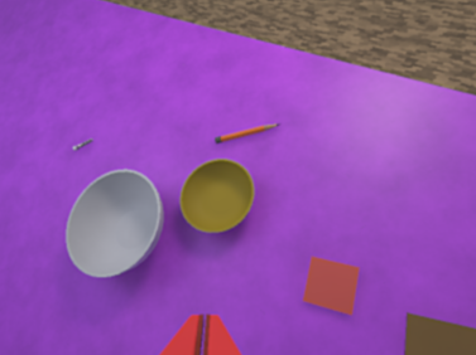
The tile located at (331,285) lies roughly 0.26m from the fingertips.
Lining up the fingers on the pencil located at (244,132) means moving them 0.04m to the right and 0.08m up.
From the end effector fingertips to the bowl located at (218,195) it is 0.31m.
